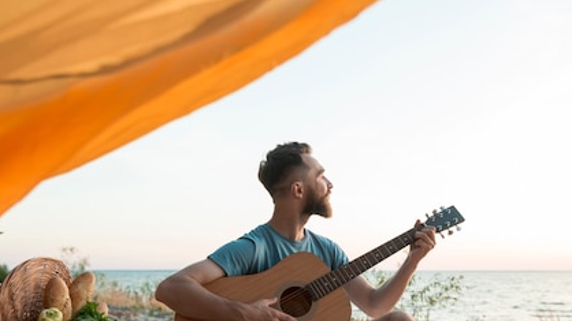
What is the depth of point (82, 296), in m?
2.65
